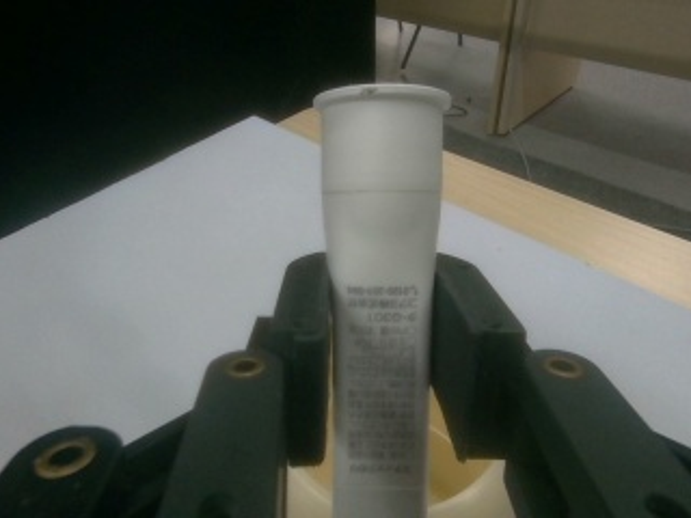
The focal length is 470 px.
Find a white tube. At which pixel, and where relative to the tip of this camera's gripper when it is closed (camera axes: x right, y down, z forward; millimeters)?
(381,292), offset (-1, -1, -33)

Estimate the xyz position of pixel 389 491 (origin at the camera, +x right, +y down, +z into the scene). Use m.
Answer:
(0.008, 0.041, 0.082)

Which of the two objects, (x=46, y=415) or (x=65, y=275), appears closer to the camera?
(x=46, y=415)

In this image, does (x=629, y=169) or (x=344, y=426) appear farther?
(x=629, y=169)

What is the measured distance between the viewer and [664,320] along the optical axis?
0.305 m

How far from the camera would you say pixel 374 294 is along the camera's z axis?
0.079 metres

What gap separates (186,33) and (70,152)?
0.885 ft

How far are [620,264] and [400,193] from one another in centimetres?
36.4

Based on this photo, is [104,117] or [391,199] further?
[104,117]

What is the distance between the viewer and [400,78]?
232.1cm

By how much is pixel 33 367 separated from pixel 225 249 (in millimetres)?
158

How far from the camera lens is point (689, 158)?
5.551 feet

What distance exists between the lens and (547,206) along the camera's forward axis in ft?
1.436

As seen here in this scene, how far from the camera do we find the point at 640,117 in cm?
191.8

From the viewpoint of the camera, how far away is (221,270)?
14.53 inches

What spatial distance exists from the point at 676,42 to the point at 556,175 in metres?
0.500

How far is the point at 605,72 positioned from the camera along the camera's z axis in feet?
7.335

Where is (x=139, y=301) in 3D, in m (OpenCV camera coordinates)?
(-0.156, 0.032, 0.351)
